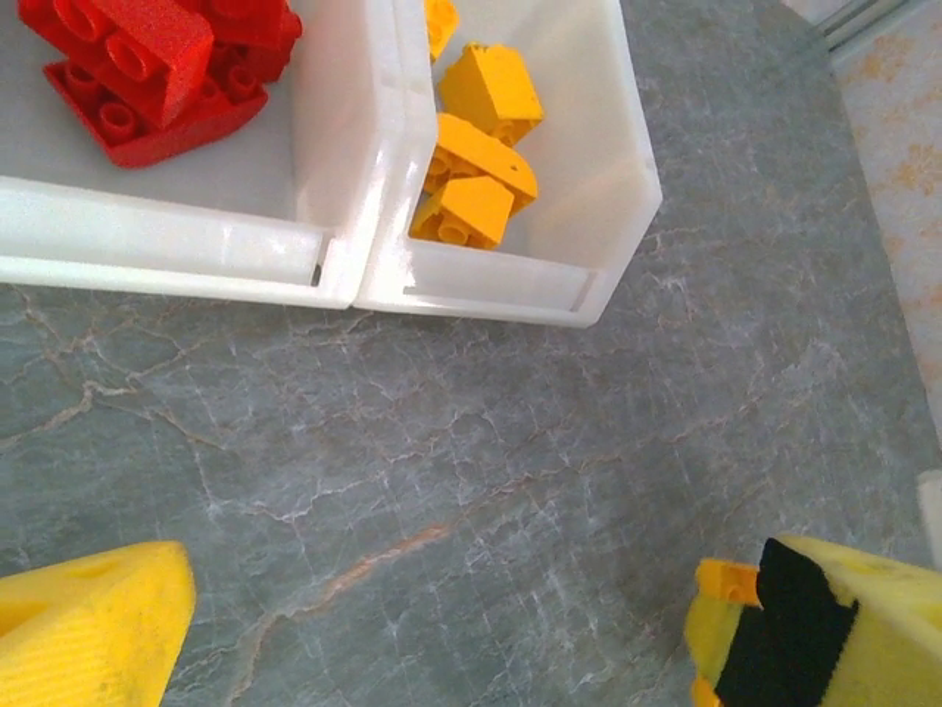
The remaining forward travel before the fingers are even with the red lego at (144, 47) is 4.6 inches.
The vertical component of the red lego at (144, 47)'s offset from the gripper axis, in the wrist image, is 3.1 inches up.
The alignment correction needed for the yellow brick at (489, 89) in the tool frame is 0.3 inches to the right and 2.6 inches up.
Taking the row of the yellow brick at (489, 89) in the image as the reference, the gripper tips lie below it.
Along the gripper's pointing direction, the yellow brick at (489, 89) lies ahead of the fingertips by 8.9 inches.
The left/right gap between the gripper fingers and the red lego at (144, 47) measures 3.7 inches to the left.
